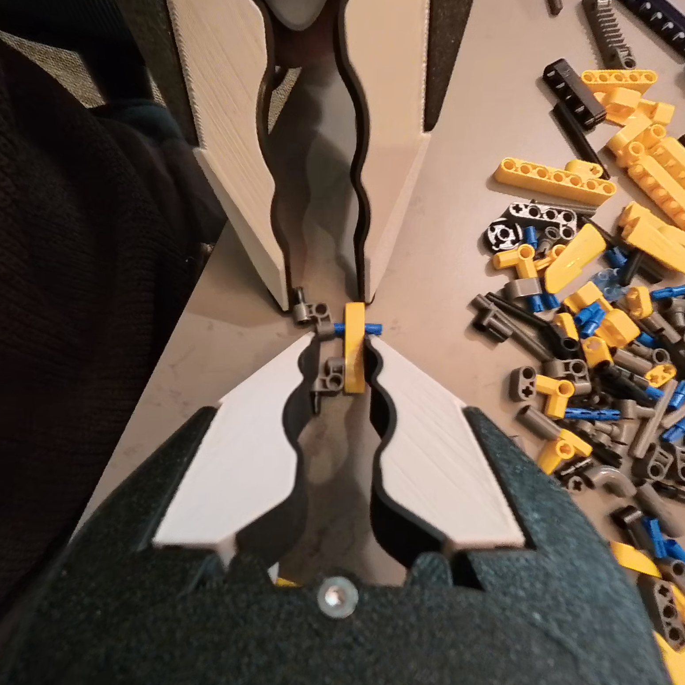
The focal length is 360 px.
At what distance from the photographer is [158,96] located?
0.841 meters

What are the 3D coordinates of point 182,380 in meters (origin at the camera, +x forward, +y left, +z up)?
(0.150, 0.068, -0.017)

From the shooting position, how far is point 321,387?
5.80 inches

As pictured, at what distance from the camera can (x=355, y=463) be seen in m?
0.145

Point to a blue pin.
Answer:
(374, 327)

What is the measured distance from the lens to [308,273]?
0.165m

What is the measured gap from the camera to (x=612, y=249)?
0.553ft

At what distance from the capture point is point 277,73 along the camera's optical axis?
0.650 feet

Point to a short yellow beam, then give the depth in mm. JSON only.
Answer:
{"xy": [354, 352], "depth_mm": 151}

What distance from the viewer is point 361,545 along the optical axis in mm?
136

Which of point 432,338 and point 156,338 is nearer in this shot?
point 432,338

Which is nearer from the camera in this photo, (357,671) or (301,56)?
(357,671)

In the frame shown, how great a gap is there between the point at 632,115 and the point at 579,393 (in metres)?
0.151

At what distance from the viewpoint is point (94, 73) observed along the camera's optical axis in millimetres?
336

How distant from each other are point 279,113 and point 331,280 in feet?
0.322

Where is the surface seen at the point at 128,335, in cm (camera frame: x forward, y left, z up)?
(20.9, 12.4, 0.2)

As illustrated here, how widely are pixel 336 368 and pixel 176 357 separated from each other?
0.068 m

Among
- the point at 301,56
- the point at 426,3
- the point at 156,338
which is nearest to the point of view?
the point at 426,3

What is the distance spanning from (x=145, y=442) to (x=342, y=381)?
0.277ft
